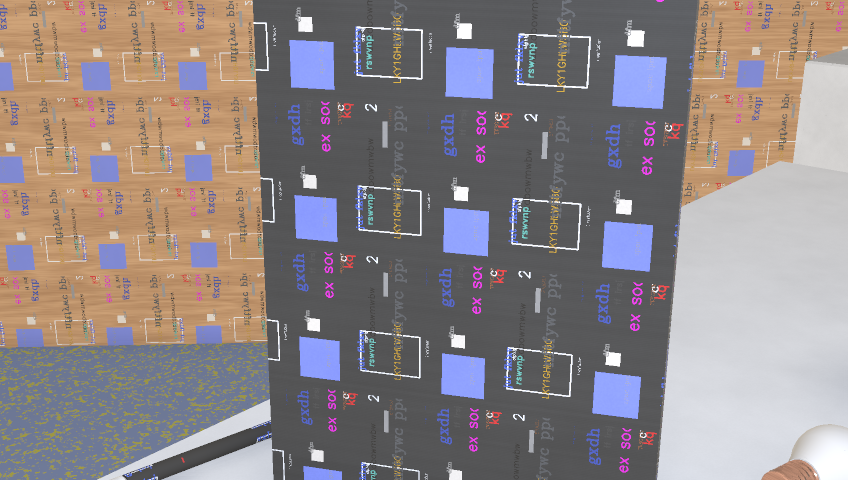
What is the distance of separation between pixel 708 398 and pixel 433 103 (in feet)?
0.82

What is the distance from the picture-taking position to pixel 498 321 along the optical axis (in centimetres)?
39.6

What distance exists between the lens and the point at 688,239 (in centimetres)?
77.6

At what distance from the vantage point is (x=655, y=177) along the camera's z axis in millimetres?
364

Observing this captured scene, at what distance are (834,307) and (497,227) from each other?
354 millimetres

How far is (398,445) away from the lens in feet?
1.39

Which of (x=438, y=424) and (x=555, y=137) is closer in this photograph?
(x=555, y=137)

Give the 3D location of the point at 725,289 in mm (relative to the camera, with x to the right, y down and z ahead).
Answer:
(193, 32, 681)

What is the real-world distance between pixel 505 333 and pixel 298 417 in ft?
0.32

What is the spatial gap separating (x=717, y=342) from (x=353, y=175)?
0.30 metres

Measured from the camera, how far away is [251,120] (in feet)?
8.65

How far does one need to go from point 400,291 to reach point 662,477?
15.5cm

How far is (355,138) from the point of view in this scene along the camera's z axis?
38.8 centimetres

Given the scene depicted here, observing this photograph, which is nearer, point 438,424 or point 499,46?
point 499,46

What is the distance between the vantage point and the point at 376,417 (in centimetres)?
42.2

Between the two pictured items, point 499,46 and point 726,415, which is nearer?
point 499,46

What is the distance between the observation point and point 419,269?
15.65 inches

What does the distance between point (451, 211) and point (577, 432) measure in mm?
97

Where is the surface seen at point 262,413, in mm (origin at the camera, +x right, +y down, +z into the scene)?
(-79, 85, 518)

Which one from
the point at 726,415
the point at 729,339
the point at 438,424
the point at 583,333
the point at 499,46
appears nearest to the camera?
the point at 499,46

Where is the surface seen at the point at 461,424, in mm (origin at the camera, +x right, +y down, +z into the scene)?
(15, 72, 413)

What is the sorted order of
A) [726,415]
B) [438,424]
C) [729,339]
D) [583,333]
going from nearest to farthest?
[583,333]
[438,424]
[726,415]
[729,339]

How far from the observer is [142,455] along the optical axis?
227.1cm
